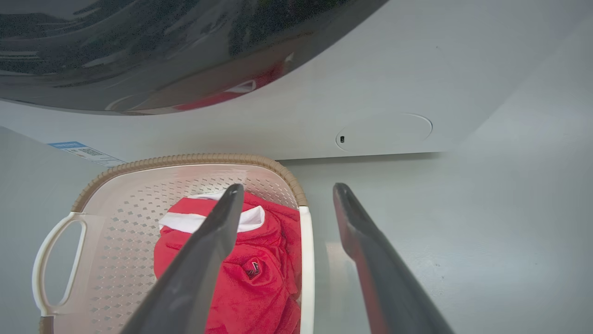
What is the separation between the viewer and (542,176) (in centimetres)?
27.8

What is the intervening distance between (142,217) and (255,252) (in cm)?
17.5

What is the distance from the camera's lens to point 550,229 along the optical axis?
0.257 metres

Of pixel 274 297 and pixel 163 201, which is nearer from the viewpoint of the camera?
pixel 274 297

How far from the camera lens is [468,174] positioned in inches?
12.02

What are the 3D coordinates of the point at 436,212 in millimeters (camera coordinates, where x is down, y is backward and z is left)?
(37, -300, -185)

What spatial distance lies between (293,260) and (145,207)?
0.690ft

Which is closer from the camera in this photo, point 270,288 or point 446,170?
point 270,288

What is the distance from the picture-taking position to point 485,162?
304mm

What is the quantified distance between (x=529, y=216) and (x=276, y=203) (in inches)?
12.17

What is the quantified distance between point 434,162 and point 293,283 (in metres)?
0.256

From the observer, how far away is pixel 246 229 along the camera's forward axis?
0.243 metres

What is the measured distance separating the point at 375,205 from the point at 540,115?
263mm

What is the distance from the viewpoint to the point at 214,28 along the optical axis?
0.131 metres

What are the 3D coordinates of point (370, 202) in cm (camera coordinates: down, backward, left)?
(2.4, -32.7, -10.6)

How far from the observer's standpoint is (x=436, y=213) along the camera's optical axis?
300mm

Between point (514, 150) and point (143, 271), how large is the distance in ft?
1.701

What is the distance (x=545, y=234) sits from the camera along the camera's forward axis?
0.257 meters

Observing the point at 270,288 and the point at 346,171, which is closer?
the point at 270,288

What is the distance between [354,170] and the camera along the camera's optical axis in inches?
13.84

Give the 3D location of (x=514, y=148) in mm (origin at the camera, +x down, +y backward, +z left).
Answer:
(-49, -299, -295)
